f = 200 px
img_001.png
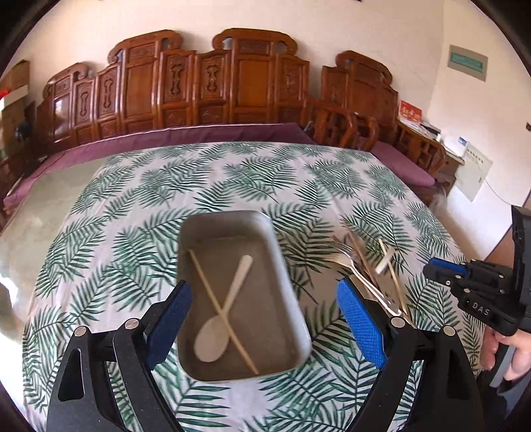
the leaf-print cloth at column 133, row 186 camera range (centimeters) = 38.9
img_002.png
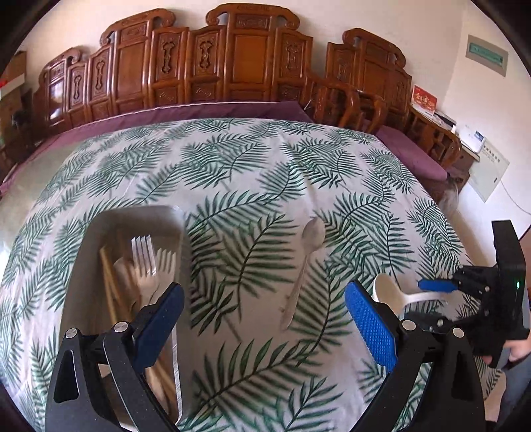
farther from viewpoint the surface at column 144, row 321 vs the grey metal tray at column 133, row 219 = grey metal tray at column 133, row 219
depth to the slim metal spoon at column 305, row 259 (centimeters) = 23.5
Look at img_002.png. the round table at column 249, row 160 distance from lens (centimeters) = 35.5
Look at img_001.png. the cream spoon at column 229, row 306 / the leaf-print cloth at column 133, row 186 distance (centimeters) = 35.5
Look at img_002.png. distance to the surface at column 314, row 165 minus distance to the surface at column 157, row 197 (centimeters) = 10.4
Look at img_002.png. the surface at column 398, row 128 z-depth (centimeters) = 112.4
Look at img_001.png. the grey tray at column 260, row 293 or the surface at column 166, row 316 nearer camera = surface at column 166, row 316
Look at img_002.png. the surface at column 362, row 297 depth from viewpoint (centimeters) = 9.2
